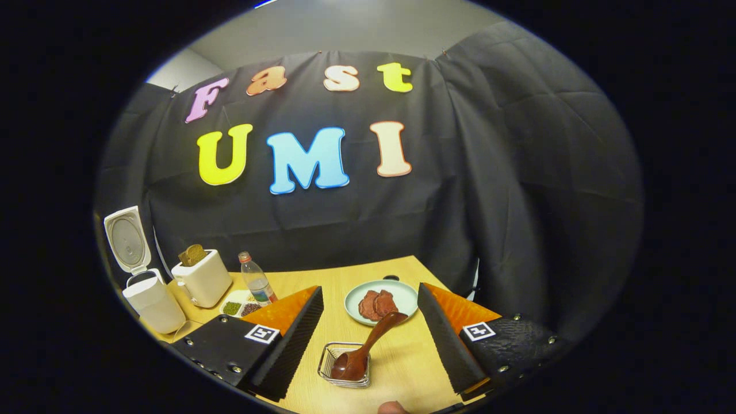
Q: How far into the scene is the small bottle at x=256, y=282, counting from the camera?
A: Approximately 35.4 cm
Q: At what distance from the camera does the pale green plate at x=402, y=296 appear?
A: Approximately 45.4 cm
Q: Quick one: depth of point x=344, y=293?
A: Approximately 51.1 cm
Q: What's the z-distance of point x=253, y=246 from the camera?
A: Approximately 72.2 cm
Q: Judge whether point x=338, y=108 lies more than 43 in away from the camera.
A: No
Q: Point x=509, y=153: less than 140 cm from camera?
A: Yes
